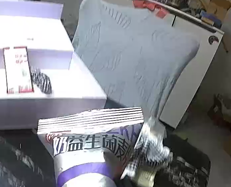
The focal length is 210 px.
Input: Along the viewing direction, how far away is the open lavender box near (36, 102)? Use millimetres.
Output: 290 mm
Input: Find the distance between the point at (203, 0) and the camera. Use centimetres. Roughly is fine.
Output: 170 cm
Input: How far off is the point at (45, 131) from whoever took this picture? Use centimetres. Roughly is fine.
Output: 12 cm
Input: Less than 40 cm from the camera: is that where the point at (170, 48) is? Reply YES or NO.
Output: NO
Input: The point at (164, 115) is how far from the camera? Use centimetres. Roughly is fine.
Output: 181 cm
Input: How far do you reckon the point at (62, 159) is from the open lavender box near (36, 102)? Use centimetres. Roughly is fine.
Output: 22 cm
